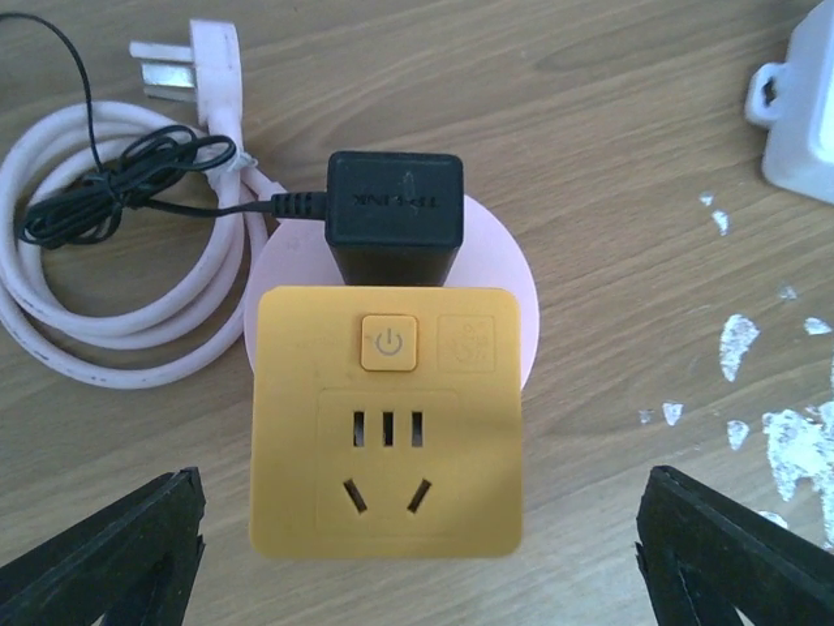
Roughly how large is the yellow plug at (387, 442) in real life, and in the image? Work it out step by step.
Physical size: about 5.7 cm
Edge pixels: (387, 287), (387, 556)
Size in pixels = 556 - 287 = 269 px
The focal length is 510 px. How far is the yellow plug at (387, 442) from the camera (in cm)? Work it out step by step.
Distance = focal length * physical size / size in pixels = 510 * 5.7 / 269 = 10.8 cm
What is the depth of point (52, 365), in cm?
18.9
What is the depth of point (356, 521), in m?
0.107
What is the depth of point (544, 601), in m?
0.189
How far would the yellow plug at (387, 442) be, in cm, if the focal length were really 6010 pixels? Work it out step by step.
Distance = focal length * physical size / size in pixels = 6010 * 5.7 / 269 = 127.3 cm
